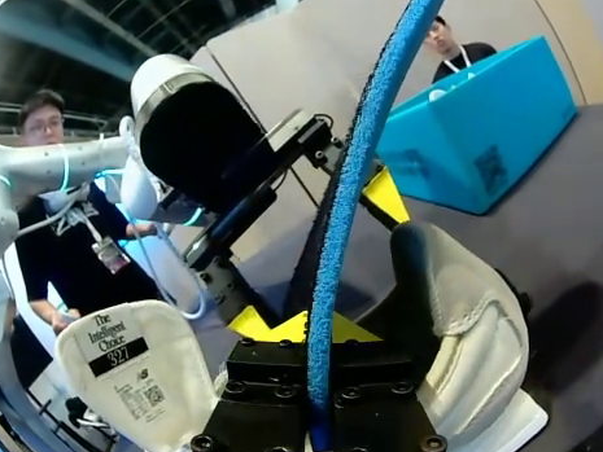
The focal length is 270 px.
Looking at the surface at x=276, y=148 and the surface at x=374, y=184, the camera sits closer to the surface at x=374, y=184.
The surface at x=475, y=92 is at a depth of two hundred twenty-seven millimetres.
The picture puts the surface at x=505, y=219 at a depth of two hundred twenty-five millimetres.
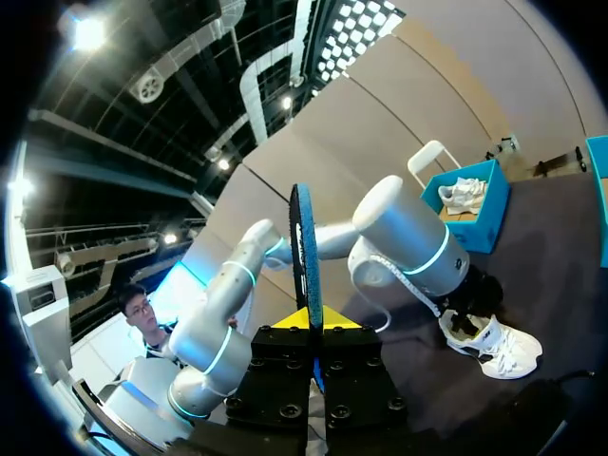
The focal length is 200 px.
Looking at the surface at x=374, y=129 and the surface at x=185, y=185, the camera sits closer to the surface at x=374, y=129.
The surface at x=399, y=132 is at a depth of one thousand seven hundred sixty millimetres.
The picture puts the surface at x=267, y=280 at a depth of one thousand nine hundred ninety-four millimetres.
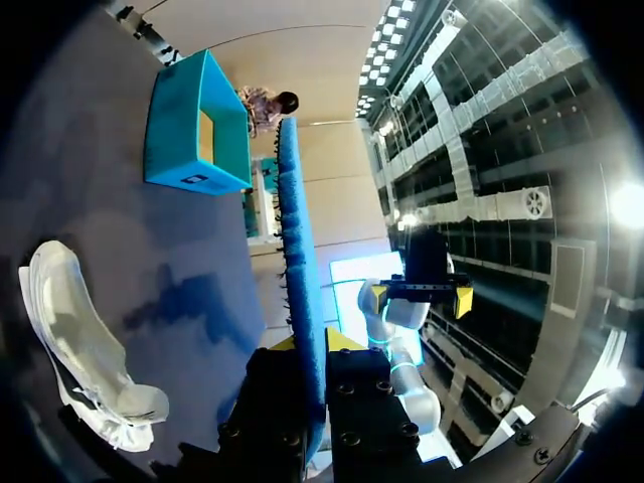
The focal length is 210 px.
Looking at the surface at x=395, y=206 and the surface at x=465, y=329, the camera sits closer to the surface at x=465, y=329.
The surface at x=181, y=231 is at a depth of four hundred forty-two millimetres.
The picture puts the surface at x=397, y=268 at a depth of one thousand seven hundred ninety-four millimetres.
